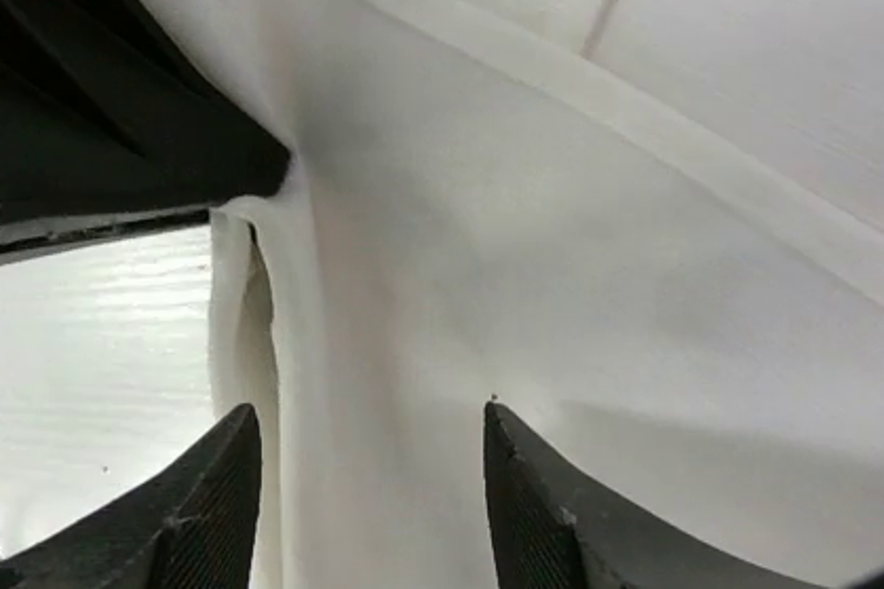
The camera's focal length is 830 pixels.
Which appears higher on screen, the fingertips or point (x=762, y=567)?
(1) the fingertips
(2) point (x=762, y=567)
(1)
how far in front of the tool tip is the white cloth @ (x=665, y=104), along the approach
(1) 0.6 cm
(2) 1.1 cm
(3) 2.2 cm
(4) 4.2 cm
(4)
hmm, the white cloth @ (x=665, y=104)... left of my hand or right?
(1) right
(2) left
(1)
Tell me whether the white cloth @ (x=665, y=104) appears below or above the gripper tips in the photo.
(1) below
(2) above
(2)
